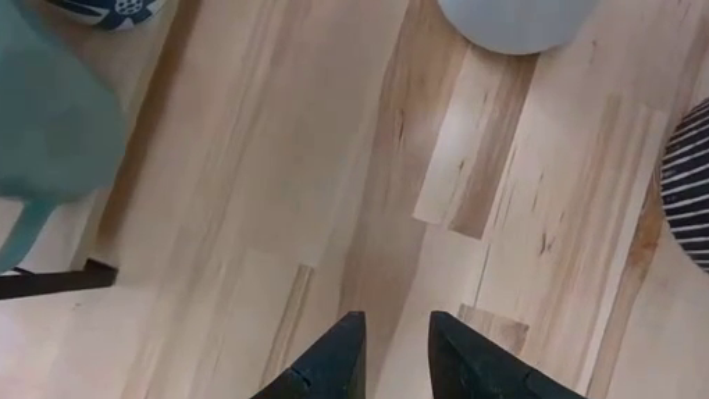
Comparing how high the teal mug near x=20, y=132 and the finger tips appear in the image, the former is higher.
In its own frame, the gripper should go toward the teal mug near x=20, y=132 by 5.2in left and 1.7in up.
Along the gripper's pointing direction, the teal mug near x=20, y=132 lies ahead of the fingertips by 2.6in.
